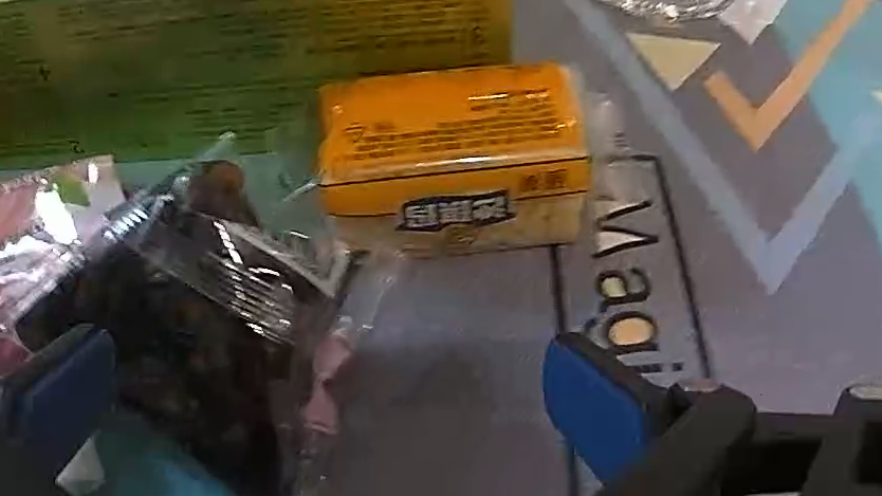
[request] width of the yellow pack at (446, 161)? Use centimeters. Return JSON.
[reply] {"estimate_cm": 6.7}
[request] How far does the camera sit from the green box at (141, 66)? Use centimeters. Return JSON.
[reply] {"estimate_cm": 23.1}
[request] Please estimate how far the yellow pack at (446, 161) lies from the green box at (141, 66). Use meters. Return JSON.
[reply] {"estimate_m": 0.098}
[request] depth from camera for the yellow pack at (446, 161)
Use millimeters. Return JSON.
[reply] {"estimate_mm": 191}
